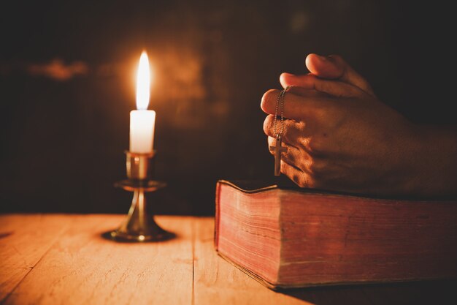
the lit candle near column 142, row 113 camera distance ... 605 mm
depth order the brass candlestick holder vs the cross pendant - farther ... The brass candlestick holder
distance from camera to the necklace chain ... 528 mm
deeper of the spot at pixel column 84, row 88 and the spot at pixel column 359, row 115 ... The spot at pixel column 84, row 88
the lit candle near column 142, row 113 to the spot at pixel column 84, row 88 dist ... 146 mm
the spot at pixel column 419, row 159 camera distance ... 512 mm
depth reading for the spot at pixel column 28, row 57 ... 719 mm
